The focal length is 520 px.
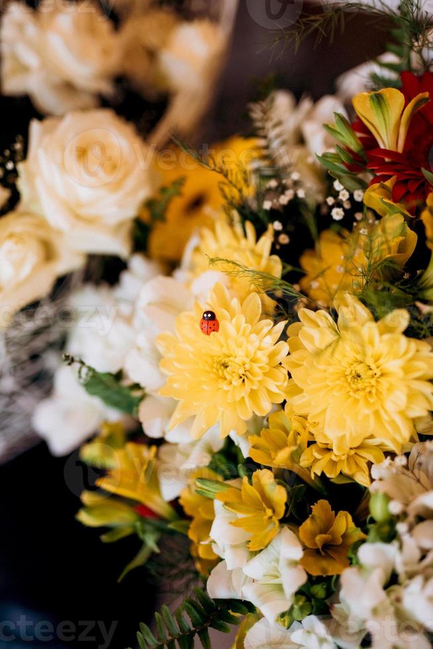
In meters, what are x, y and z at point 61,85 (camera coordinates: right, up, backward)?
(-0.20, 0.31, -0.67)

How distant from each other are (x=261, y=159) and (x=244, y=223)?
0.10 meters

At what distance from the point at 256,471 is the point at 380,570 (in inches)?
4.1

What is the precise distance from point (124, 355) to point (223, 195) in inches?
7.2

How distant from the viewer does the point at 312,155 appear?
533mm

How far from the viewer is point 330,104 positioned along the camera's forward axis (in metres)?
0.53

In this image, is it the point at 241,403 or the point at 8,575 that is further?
the point at 8,575

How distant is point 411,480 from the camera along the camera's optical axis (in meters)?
0.32

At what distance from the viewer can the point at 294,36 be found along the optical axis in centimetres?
50

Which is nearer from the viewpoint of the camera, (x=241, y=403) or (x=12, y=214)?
(x=241, y=403)

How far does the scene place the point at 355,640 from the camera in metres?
0.32

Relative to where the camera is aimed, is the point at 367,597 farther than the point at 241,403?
No

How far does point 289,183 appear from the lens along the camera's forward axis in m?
0.51

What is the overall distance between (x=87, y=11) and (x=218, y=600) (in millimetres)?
688

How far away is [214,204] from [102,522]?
0.38 m

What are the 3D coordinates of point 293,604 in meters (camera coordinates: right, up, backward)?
(0.05, -0.18, -0.33)

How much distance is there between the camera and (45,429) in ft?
2.10

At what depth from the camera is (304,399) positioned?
35cm

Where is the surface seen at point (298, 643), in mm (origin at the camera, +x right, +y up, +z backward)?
(55, -213, -347)

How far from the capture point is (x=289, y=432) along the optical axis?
0.38 m

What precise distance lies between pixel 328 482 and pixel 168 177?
1.49ft

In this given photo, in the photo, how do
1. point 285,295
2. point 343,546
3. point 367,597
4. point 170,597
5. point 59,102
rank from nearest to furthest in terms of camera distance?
point 367,597 < point 343,546 < point 285,295 < point 170,597 < point 59,102

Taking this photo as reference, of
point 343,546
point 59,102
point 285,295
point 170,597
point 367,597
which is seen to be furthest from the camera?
point 59,102
